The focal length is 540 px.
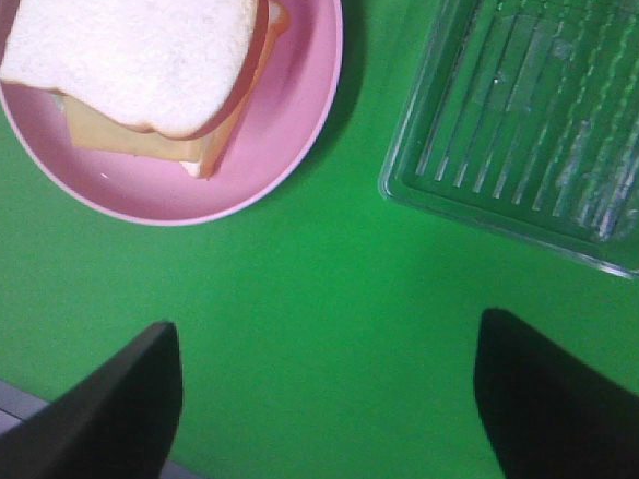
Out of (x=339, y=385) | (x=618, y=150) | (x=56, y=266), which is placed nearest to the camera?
(x=618, y=150)

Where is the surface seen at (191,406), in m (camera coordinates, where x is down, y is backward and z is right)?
(0.108, -0.361, -0.083)

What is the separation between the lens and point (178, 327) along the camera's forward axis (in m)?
0.355

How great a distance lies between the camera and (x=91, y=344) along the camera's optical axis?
0.369 metres

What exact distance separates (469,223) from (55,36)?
0.244 m

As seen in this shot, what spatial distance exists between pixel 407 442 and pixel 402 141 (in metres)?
0.181

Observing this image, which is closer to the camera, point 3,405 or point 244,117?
point 244,117

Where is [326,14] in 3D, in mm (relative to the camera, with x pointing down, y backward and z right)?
(-120, -288, 4)

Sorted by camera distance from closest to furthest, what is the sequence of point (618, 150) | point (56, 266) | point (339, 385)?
point (618, 150), point (339, 385), point (56, 266)

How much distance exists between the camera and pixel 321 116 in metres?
0.287

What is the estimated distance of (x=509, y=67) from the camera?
11.58 inches

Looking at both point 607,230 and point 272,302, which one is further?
point 272,302

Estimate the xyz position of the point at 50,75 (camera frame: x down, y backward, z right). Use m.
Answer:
(-0.086, -0.285, -0.141)

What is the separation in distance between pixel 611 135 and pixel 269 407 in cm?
25.4

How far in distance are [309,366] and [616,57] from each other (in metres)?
0.244

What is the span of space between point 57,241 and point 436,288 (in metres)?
0.246

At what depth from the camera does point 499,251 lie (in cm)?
31.2

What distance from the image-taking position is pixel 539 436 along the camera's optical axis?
0.093 metres

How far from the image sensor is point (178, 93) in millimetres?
270

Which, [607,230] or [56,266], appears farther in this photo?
[56,266]

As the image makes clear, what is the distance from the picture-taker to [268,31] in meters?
0.291

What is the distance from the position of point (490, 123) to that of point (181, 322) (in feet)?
0.735

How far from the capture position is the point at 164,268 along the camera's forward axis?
1.153ft
